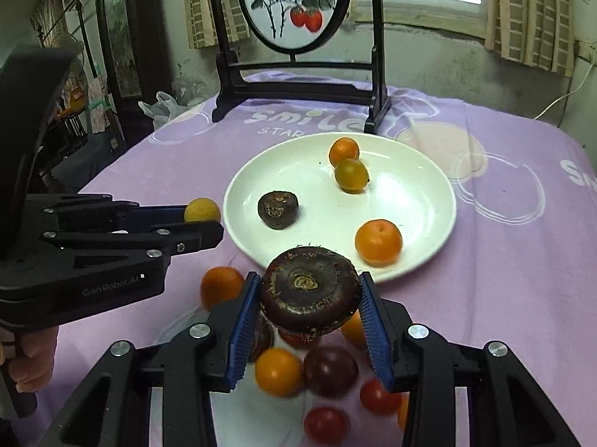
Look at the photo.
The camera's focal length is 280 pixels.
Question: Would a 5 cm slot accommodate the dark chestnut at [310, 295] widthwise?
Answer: yes

